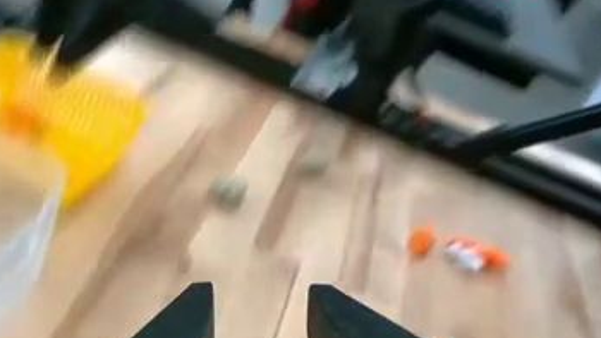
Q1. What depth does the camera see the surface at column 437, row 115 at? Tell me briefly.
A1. Approximately 74.2 cm.

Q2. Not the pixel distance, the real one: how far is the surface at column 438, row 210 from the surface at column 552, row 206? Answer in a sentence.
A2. It's about 17.4 cm.

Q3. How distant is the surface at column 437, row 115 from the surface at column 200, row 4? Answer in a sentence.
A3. I'd say 48.1 cm.

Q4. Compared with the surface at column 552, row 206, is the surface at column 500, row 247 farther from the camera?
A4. no

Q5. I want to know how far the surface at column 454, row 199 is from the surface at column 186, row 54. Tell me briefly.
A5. 35.8 cm or so.

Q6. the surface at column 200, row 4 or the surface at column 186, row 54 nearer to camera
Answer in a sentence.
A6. The surface at column 200, row 4 is closest.

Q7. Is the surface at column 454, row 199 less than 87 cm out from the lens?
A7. yes

